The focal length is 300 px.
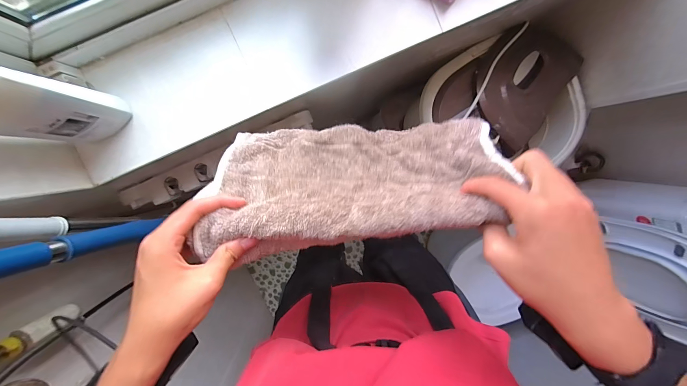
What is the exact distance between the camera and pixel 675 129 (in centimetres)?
89.1

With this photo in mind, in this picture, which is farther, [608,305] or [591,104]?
[591,104]

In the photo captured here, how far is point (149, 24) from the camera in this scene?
0.44 metres

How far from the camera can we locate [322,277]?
1.776ft

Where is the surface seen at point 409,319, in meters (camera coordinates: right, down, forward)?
(0.087, 0.166, 0.394)

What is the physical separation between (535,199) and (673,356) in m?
1.70

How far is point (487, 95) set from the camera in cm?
65.9

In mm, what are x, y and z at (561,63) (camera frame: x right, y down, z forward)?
(522, -310, 721)

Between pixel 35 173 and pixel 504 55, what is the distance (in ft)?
2.85

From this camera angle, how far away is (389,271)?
0.55 m

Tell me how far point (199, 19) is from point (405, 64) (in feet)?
2.04

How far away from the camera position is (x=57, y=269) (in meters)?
0.56

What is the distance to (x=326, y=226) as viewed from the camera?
275 millimetres

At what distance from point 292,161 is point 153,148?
283 millimetres

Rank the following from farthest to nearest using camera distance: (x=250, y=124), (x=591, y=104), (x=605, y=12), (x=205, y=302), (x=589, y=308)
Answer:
(x=591, y=104) > (x=605, y=12) > (x=250, y=124) > (x=205, y=302) > (x=589, y=308)

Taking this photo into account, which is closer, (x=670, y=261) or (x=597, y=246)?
(x=597, y=246)

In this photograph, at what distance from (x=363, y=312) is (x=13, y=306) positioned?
0.58 meters

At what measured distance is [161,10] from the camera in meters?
0.43

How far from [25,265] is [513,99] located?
0.84 meters

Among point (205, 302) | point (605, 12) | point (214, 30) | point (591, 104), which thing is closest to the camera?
point (205, 302)

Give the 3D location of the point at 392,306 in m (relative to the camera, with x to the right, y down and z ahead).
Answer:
(0.067, 0.155, 0.412)

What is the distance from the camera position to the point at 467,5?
1.538 feet

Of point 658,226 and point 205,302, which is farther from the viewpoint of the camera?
point 658,226
